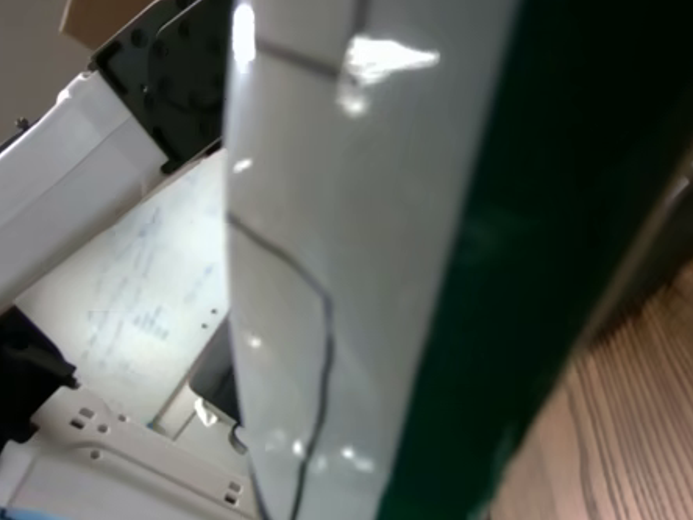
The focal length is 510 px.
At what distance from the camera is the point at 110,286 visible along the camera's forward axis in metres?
3.033

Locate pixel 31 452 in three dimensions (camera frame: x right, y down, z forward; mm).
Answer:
(-174, 107, 295)

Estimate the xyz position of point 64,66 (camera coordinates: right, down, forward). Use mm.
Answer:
(-1265, -874, 2357)

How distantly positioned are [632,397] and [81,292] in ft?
10.498

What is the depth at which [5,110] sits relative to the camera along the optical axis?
2.459 meters

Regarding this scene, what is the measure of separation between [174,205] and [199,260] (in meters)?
0.331

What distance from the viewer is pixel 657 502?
0.320m

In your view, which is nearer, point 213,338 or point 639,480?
point 639,480

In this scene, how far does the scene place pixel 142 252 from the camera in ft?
9.651

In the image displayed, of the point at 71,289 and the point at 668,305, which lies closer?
the point at 668,305

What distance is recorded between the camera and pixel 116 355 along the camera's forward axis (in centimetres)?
319.1

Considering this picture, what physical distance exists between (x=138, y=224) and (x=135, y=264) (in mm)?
257

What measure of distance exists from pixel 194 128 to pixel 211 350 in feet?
9.660

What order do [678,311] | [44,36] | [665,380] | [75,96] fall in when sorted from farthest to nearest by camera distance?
[44,36] > [678,311] > [665,380] > [75,96]

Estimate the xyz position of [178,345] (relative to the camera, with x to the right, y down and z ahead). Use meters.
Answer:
(-1.003, 0.517, 3.138)

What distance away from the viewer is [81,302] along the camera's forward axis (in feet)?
10.095

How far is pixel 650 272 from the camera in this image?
1.452 ft

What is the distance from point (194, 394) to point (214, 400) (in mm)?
501

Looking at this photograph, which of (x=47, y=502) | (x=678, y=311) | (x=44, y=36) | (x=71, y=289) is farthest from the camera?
(x=71, y=289)

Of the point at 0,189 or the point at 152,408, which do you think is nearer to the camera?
the point at 0,189

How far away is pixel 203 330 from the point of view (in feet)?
10.109

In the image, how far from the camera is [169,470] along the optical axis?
1.064 ft

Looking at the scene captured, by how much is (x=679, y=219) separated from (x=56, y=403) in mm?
488
